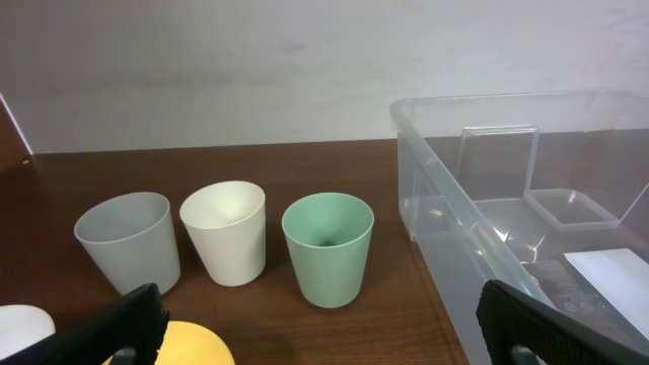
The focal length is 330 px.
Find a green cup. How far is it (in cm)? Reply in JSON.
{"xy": [328, 219], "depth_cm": 32.0}
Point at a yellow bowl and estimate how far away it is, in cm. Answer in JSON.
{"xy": [193, 346], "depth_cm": 23.2}
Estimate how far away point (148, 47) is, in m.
0.550
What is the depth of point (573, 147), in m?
0.410
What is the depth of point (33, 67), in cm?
56.3
